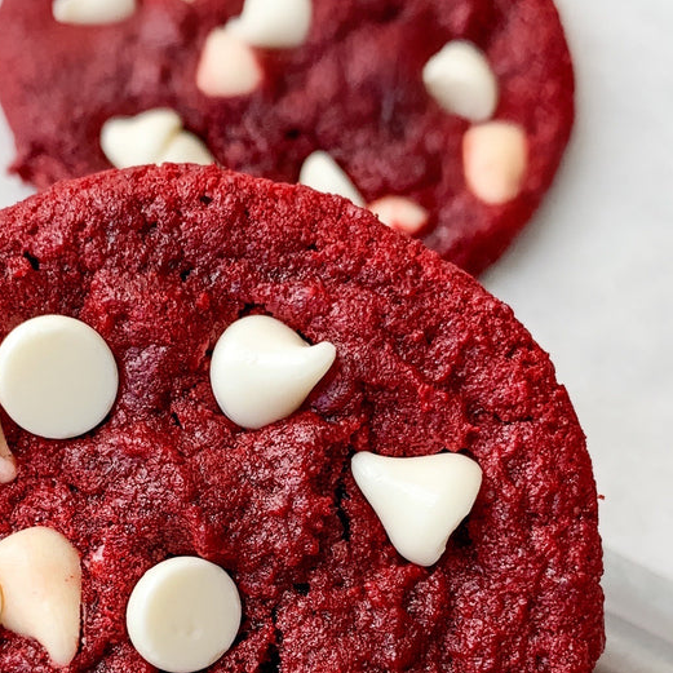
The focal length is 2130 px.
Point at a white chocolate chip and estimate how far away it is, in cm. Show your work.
Location: (40, 588)
Edges: (20, 531), (66, 663)
Apparent size = √((66 - 20)² + (663 - 531)²) = 140 px
Actual size ≈ 1.2 cm
Distance from the camera = focal length × actual size / apparent size = 2130 × 1.2 / 140 = 18.3 cm
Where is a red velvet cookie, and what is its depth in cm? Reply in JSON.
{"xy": [178, 589], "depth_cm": 17.5}
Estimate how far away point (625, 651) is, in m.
0.235
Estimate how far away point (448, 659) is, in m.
0.181
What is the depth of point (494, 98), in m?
0.251
